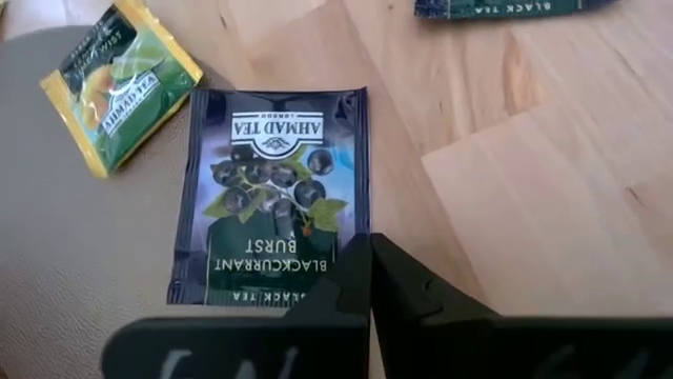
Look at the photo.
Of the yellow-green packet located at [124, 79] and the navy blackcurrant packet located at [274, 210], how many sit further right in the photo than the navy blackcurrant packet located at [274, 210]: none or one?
none
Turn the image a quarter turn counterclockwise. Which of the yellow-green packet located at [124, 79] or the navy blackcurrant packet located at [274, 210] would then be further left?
the yellow-green packet
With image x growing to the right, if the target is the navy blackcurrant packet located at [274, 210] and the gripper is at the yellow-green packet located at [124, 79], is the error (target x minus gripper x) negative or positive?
positive
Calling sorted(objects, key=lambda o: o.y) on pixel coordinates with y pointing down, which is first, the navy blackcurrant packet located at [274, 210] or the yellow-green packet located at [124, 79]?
the yellow-green packet
